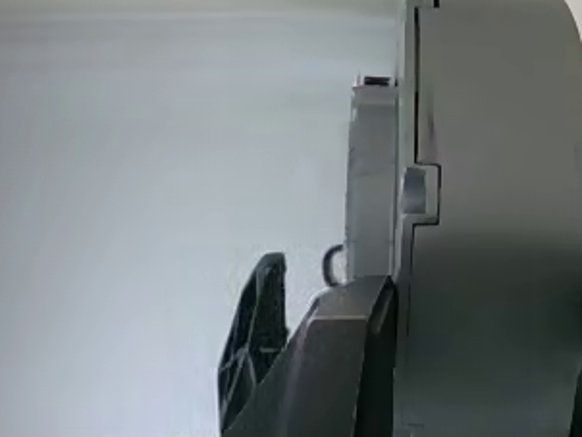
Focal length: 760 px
(1) Taking depth into account, what's the distance between the spot at pixel [463, 93] and the spot at pixel [575, 293] in centimetres?
Solution: From the spot at pixel [463, 93] to the spot at pixel [575, 293] it is 3.1 centimeters.
(2) Report the depth value at the spot at pixel [575, 293]. Measure in centimetres.
Solution: The estimated depth of the spot at pixel [575, 293] from the camera is 9.4 centimeters.
(3) What is the Euclidean distance between the spot at pixel [486, 308] and the spot at pixel [394, 145] in centimetres?
Solution: The spot at pixel [394, 145] lies at a distance from the spot at pixel [486, 308] of about 2.9 centimeters.
(4) Estimate how far from the lens the spot at pixel [276, 418] is. Measure in centimetres.
Solution: The spot at pixel [276, 418] appears at a camera distance of 6.9 centimeters.
